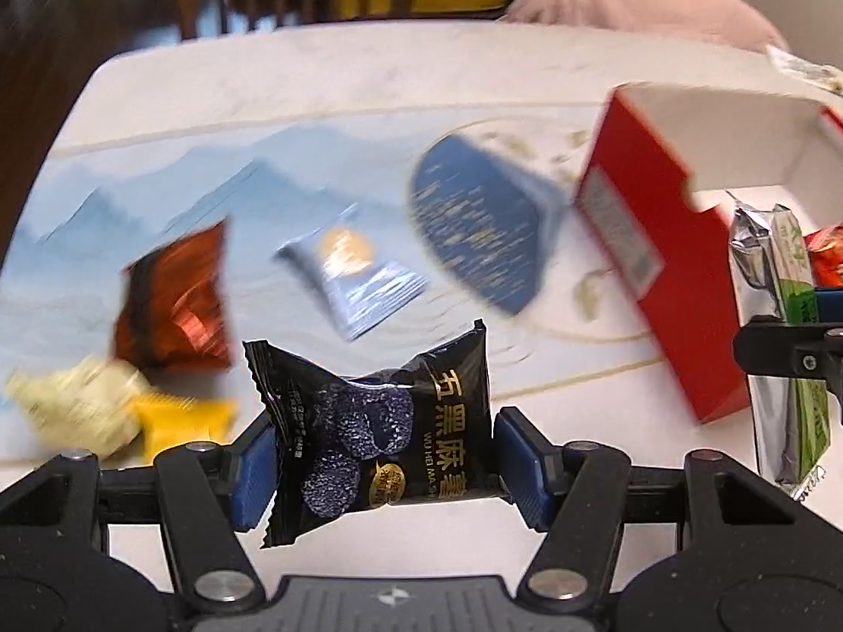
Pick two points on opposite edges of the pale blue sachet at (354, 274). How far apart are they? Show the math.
Physical size: about 7.2 cm
Opposite edges: (317, 231), (389, 315)
Size in pixels = sqrt((389 - 317)^2 + (315 - 231)^2) = 111 px
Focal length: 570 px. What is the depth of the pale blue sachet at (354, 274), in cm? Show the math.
Depth = focal length * physical size / size in pixels = 570 * 7.2 / 111 = 37.0 cm
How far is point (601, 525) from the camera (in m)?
0.07
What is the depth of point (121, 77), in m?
0.52
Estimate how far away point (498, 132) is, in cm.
49.0
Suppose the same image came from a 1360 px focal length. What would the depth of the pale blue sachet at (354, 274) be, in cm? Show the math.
Depth = focal length * physical size / size in pixels = 1360 * 7.2 / 111 = 88.2 cm
